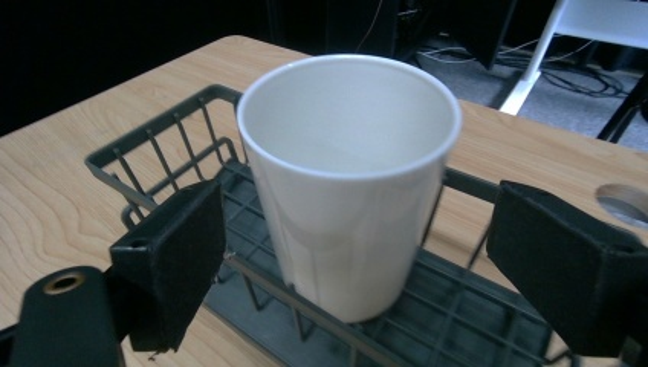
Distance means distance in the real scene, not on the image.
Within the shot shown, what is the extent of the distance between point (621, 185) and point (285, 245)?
0.317 meters

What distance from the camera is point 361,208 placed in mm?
97

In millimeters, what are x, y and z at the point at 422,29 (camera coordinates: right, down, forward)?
(521, -806, 1739)

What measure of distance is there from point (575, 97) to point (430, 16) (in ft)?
2.671

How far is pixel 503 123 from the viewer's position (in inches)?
13.92

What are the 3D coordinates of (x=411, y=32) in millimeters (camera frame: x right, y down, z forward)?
(455, -773, 1702)

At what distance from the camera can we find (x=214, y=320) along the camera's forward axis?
21.0cm

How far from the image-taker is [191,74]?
45.4 centimetres

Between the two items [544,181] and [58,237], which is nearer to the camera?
[58,237]

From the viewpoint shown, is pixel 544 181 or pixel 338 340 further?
pixel 544 181

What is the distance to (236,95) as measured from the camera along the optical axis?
0.211m

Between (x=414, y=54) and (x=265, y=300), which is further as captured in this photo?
(x=414, y=54)

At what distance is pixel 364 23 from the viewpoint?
54.30 inches

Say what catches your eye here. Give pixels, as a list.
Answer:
- dark wire basket (155,133)
- white cup (352,175)

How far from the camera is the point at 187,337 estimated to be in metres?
0.203

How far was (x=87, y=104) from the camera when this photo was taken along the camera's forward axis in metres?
0.402

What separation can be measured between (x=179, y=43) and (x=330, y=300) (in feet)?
4.123

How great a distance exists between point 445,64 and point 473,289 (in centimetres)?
182.9
